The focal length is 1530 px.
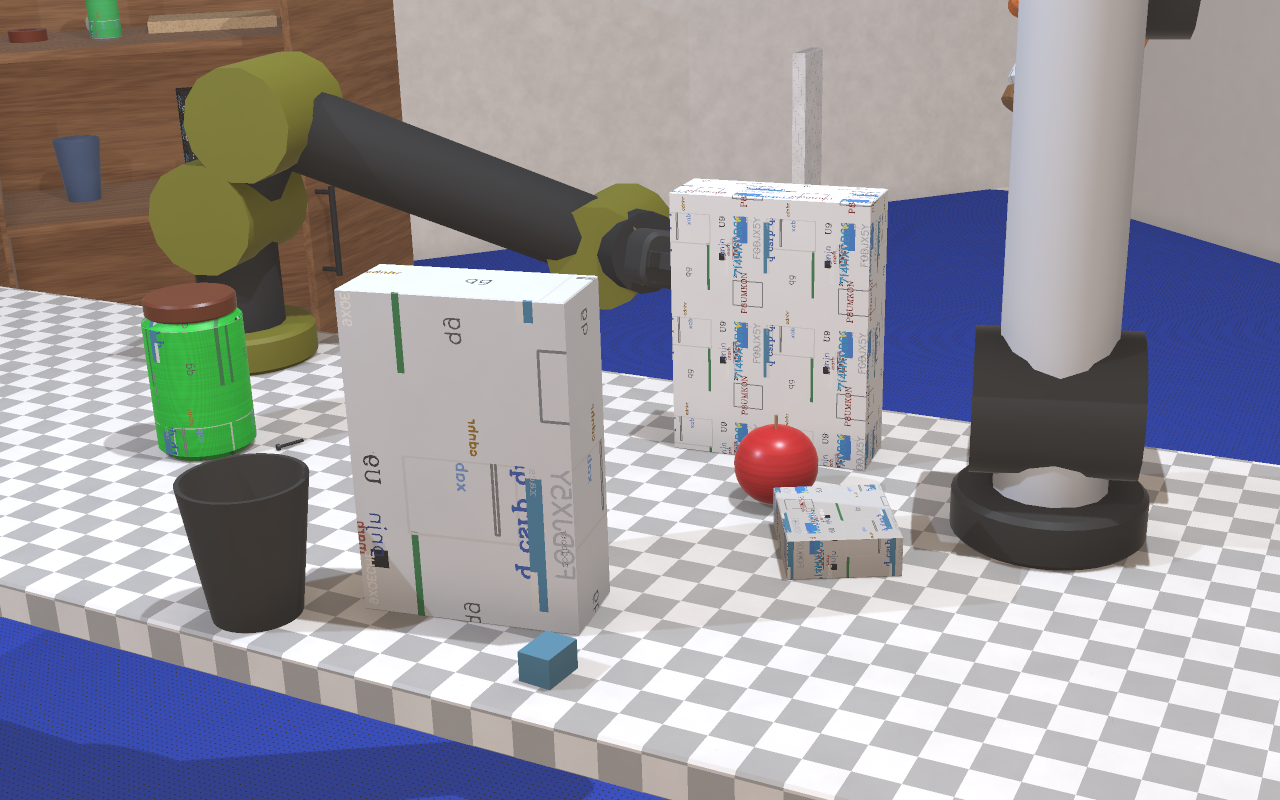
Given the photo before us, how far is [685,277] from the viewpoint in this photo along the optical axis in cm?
119.5

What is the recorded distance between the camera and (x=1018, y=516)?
1.020 metres

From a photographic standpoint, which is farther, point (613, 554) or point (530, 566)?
point (613, 554)

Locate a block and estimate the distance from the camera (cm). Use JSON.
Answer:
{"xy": [547, 660], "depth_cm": 88.6}

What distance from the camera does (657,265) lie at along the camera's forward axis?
1.399 m

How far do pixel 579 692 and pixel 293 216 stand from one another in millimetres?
751

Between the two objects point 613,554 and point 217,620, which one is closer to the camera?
point 217,620

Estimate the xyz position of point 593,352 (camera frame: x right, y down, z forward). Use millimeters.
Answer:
(-29, -29, 938)

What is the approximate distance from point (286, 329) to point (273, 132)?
20.5cm

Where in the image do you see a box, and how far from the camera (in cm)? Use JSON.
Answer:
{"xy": [837, 532], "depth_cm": 101.7}

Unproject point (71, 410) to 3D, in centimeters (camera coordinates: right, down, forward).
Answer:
(-51.2, 0.9, 137.6)

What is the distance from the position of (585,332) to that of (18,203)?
2213 millimetres

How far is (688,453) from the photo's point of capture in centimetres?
123.7

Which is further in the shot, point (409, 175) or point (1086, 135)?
point (409, 175)

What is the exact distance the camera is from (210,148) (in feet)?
4.538

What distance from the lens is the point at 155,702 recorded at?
2.282 m

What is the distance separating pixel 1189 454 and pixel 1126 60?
39.2cm

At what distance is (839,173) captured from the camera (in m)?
5.230

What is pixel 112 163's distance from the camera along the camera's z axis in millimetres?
2948
